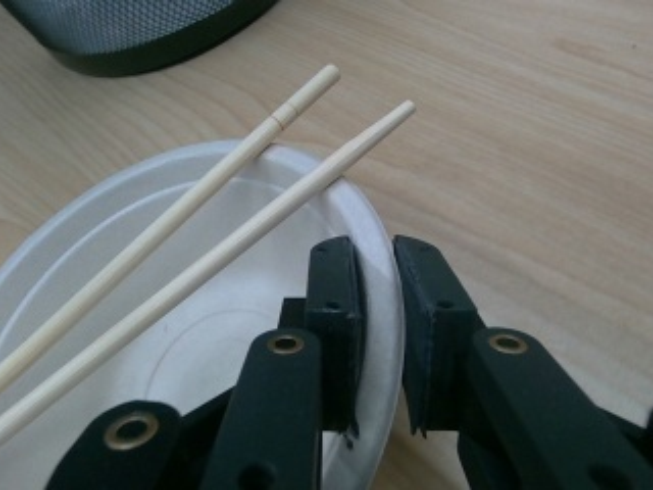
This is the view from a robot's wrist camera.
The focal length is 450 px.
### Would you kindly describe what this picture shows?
A black gripper holds the rim of a white plate or shallow bowl with two chopsticks resting across it, on a wood-grain table with part of a dark mesh container behind.

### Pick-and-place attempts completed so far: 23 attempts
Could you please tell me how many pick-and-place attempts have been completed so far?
23 attempts.

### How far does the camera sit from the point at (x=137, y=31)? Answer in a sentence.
The depth of the point at (x=137, y=31) is 0.240 meters.

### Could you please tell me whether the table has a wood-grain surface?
Yes, the table has a light wood-grain surface.

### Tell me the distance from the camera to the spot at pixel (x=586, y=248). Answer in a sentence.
The photo places the spot at pixel (x=586, y=248) at a depth of 0.143 meters.

